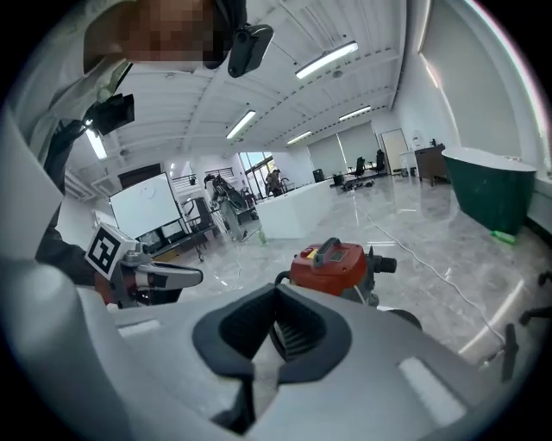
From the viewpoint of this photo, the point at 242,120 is 8.5 ft away.
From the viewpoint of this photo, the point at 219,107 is 7.3 ft away.
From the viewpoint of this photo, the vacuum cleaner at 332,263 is 1.2 ft away.
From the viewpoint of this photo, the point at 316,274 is 1.2 ft away.
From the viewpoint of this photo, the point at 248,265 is 4.7 ft away.
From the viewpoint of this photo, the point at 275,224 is 6.2 ft away.
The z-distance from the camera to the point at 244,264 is 4.9 ft.
